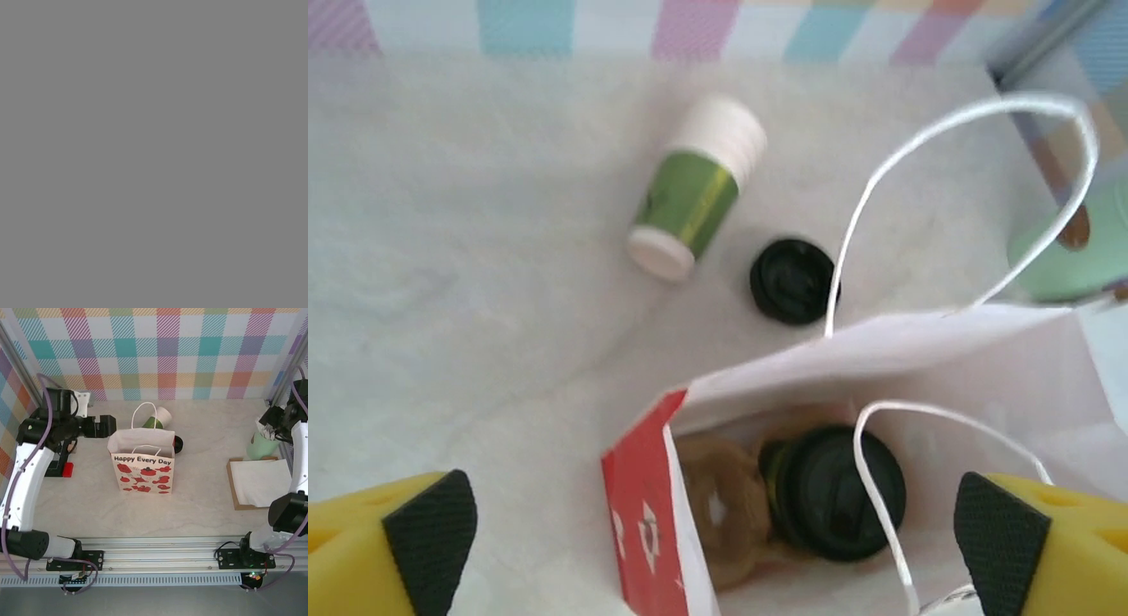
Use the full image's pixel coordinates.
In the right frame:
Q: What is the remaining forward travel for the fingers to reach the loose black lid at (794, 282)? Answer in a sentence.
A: Along the tool axis, the loose black lid at (794, 282) sits beyond the tool tip by 39.2 cm.
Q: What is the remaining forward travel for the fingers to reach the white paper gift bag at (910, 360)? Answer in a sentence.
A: Along the tool axis, the white paper gift bag at (910, 360) sits beyond the tool tip by 20.2 cm.
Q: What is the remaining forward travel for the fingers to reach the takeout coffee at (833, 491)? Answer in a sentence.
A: Along the tool axis, the takeout coffee at (833, 491) sits beyond the tool tip by 17.1 cm.
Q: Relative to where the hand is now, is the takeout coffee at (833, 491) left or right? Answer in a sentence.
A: With the gripper as reference, the takeout coffee at (833, 491) sits to the right.
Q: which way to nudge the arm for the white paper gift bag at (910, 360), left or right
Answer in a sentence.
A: The lateral correction needed for the white paper gift bag at (910, 360) is to the right.
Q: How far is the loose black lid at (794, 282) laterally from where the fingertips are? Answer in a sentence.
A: To line the gripper up with the loose black lid at (794, 282), it needs to move 8.3 cm right.
